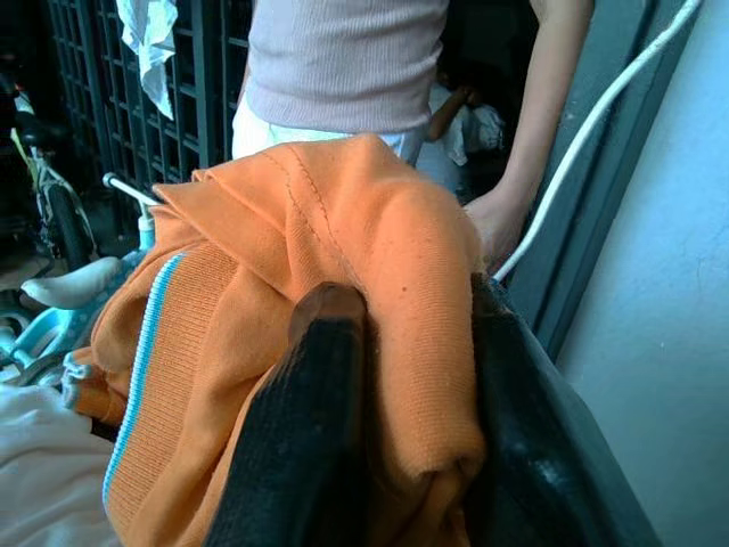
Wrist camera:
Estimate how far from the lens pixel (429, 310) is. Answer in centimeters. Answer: ~6.7 centimeters.
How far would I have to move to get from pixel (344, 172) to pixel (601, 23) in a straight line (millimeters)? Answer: ~498 millimeters.
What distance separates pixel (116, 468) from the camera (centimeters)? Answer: ~10.6 centimeters.
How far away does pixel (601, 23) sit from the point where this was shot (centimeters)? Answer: ~47.2 centimeters.
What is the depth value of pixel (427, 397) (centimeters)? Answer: ~6.0 centimeters.
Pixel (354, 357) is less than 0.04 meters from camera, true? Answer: No.
